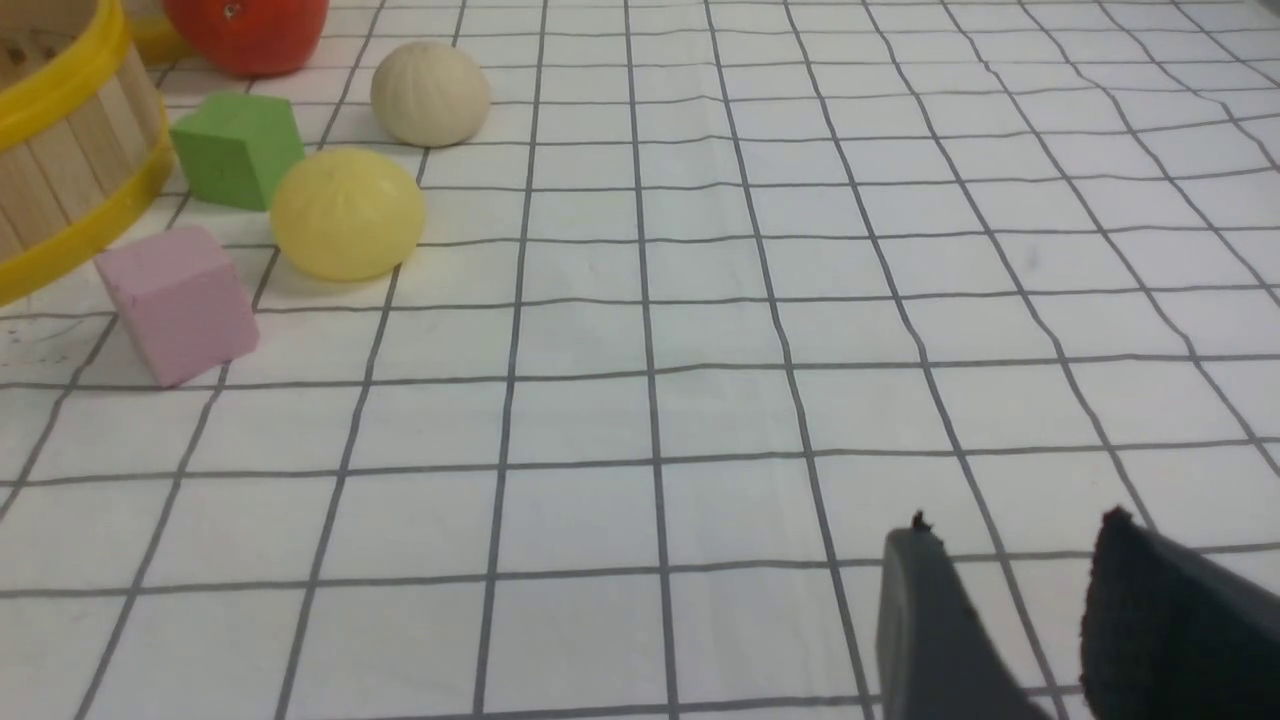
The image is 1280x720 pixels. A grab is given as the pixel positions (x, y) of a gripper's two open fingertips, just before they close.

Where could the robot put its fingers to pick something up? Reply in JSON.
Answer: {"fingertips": [[265, 281], [431, 194]]}

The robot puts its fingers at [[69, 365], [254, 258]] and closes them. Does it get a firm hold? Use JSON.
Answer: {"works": true}

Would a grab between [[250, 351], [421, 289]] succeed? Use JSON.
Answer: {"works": false, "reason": "finger_hits_object"}

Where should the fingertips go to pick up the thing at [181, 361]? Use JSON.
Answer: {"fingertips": [[103, 298], [281, 363]]}

